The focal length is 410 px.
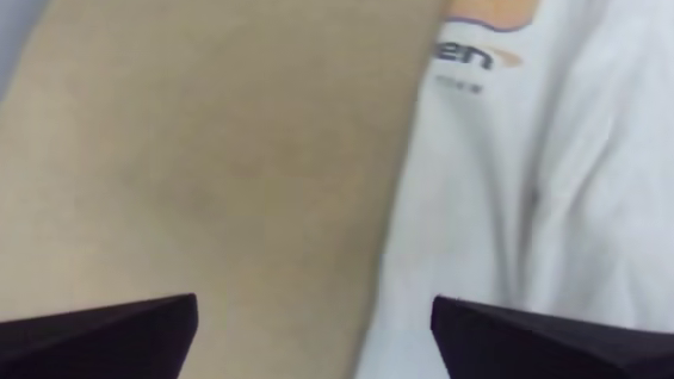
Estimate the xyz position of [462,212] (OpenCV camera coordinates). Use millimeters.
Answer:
(50, 9, 160)

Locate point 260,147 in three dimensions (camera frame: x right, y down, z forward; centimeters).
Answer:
(-3.3, -1.8, 17.5)

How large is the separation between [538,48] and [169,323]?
0.544 feet

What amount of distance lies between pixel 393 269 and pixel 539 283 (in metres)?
0.060

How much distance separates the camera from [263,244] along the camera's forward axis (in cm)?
17.2

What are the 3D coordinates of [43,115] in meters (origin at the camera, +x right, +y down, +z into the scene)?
(-0.173, -0.046, 0.197)

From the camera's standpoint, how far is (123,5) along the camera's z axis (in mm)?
194

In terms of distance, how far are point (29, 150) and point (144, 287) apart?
11.8 centimetres

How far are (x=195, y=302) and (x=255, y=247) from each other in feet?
0.230

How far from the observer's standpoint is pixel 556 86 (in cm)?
14.8

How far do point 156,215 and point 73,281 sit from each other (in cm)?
6.9

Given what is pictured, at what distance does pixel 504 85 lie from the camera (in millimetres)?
151

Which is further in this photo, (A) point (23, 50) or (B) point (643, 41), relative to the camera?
(A) point (23, 50)

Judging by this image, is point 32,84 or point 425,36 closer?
point 425,36

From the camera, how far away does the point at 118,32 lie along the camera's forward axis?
193mm

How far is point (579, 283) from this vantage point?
0.137m

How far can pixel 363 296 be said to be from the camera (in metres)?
0.165

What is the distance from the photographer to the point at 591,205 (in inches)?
5.37

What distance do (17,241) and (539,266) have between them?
27.7cm

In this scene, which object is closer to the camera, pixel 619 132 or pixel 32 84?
pixel 619 132

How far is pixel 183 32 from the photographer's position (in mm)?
186
